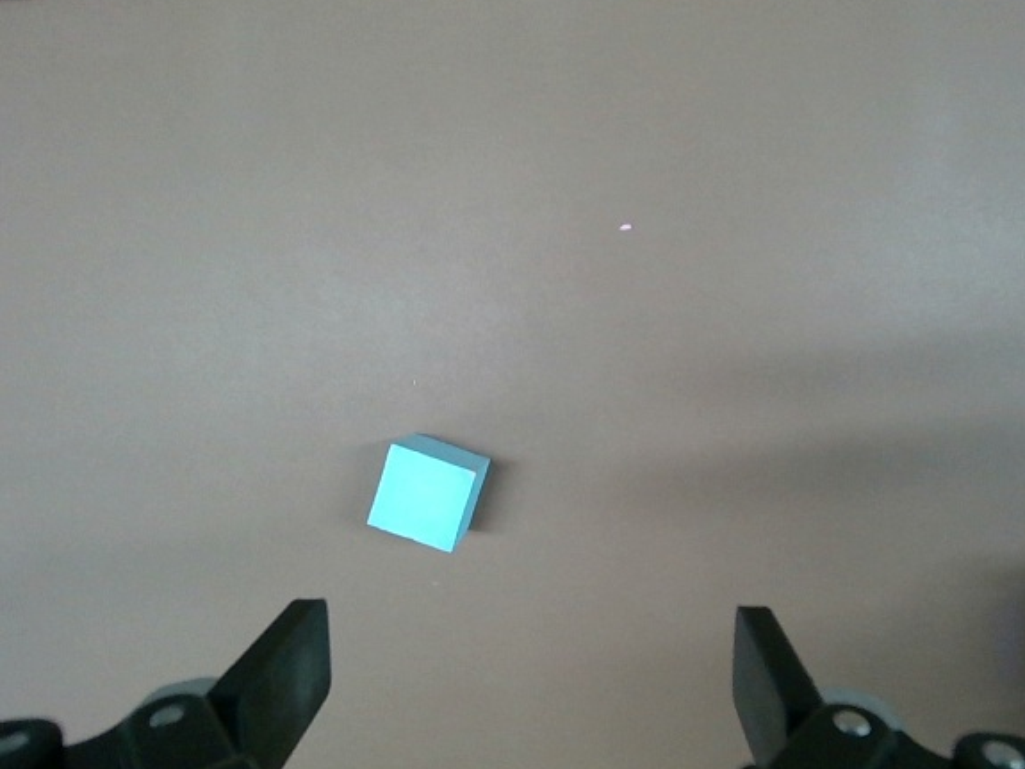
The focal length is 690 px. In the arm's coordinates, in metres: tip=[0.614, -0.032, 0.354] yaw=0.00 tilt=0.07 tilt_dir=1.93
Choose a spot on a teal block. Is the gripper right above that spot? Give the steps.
Teal block: pixel (434, 479)
Going straight down, the gripper lands at: (576, 452)
Gap right in the image ≈ -0.096 m
Gap up in the image ≈ -0.010 m
Image right, in the arm's axes = (cos(yaw), sin(yaw)) = (cos(0.00), sin(0.00)) = (1.000, 0.000)
Image up, in the arm's axes = (-sin(yaw), cos(yaw)) = (0.000, 1.000)
Move = gap right × image right + gap up × image up = -0.096 × (1.000, 0.000) + (-0.010) × (0.000, 1.000) = (-0.096, -0.010) m
Goal = tip + move = (0.614, -0.032) + (-0.096, -0.010) = (0.518, -0.042) m
Distance to move = √((-0.096)² + (-0.010)²) = 0.097 m
Lined up (within 0.02 m)? 0.097 ≥ 0.02, so no
